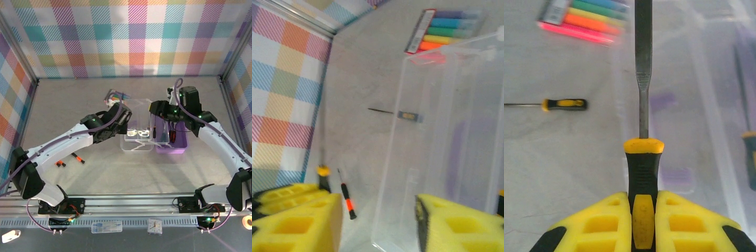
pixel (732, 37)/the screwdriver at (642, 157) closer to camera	the screwdriver at (642, 157)
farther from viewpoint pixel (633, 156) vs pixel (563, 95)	pixel (563, 95)
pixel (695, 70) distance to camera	12.7in
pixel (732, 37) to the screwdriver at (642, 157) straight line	10.6in
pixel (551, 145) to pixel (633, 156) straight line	8.9in
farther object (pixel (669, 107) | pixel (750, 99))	pixel (669, 107)
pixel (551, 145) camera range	11.2in
